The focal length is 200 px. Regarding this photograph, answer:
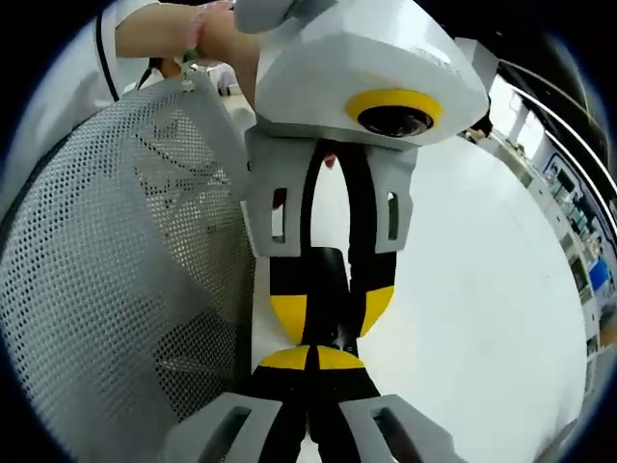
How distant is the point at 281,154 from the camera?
0.084 meters

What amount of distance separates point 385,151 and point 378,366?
0.147 meters

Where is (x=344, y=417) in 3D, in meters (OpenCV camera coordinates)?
(0.010, 0.050, 0.044)

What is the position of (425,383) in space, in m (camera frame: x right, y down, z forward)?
(0.097, 0.114, 0.122)

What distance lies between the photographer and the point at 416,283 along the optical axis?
0.178 m

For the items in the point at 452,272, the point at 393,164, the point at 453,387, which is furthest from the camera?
the point at 452,272

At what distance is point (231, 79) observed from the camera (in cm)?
253.7

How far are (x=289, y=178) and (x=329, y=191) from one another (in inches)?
6.12

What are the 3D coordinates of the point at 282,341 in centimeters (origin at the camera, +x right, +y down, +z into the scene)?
(-1.9, 6.8, 13.5)

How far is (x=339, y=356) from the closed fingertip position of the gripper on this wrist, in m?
0.038

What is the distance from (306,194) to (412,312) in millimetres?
140

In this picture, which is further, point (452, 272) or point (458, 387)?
point (452, 272)

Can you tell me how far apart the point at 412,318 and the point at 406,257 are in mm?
66

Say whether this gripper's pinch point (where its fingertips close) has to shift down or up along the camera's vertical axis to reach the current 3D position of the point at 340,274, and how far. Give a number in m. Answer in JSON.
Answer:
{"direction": "up", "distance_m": 0.034}

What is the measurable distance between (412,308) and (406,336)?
0.028 meters

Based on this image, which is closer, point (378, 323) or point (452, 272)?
point (378, 323)

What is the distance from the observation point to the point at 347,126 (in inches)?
2.54

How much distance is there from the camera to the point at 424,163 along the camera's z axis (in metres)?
0.336

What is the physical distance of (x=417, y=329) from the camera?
151mm

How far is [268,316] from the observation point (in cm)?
14.5

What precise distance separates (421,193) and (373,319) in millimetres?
230

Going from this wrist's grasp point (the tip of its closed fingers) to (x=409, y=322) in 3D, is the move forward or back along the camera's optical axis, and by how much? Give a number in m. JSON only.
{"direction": "forward", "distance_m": 0.026}

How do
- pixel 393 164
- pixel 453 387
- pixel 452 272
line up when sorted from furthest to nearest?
pixel 452 272 → pixel 453 387 → pixel 393 164

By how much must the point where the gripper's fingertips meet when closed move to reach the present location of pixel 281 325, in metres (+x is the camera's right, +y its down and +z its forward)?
(-0.033, 0.003, 0.015)

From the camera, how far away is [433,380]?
0.123 meters

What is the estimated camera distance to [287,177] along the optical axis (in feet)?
0.294
